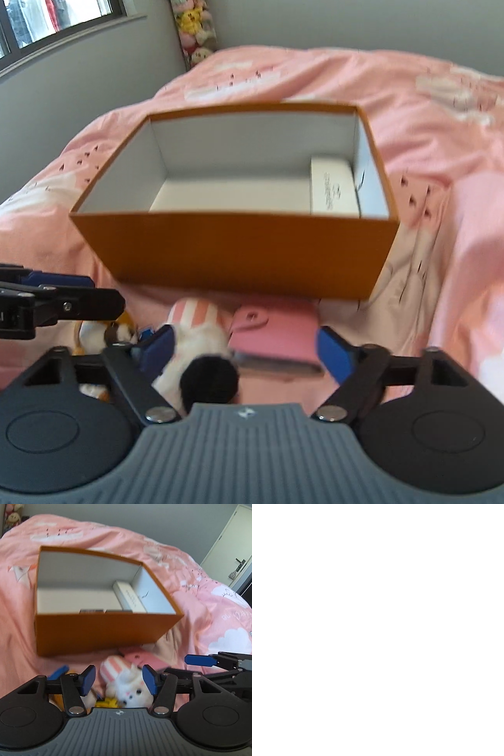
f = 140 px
The white plush located at (130, 690) appears at a camera distance of 20.4 centimetres.
When the point at (203, 527) and the point at (121, 615) are compared by camera distance, the farther is the point at (203, 527).
The point at (19, 640) lies at roughly 20.8 centimetres from the camera.
Of the two, the point at (215, 550) and the point at (206, 524), the farther is the point at (215, 550).
From the viewpoint of this photo, the point at (102, 581) is 40.6 centimetres away.
